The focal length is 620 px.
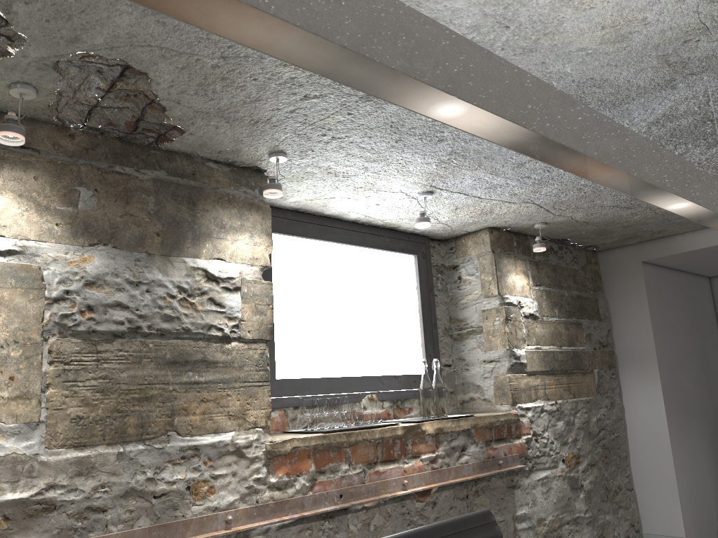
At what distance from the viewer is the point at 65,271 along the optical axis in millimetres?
1959

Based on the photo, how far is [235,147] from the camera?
233cm

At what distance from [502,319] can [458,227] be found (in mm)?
595

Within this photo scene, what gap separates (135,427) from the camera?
2.03 meters

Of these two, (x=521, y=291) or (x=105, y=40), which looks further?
(x=521, y=291)

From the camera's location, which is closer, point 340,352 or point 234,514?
point 234,514

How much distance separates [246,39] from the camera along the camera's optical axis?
2.42ft

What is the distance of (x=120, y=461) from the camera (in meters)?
1.97

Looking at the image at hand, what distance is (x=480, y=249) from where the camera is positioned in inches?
147

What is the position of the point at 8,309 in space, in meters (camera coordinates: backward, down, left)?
(-1.84, 0.12, 1.04)

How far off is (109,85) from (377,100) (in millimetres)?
826

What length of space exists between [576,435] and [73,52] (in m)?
3.45

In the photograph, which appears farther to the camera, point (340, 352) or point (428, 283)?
point (428, 283)

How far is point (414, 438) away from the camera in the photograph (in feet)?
9.47

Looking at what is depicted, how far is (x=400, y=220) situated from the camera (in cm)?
345

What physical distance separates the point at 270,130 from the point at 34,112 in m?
0.75

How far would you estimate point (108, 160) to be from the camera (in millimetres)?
2140

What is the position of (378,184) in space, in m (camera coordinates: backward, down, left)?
(-2.84, -0.39, -0.09)

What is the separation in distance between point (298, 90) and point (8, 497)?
4.74 feet

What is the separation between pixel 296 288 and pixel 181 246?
35.9 inches

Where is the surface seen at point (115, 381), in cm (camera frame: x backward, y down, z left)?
(-201, 36, 79)

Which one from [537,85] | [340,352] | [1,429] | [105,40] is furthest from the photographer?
[340,352]

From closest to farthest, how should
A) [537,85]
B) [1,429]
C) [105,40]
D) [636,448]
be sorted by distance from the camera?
[537,85]
[105,40]
[1,429]
[636,448]
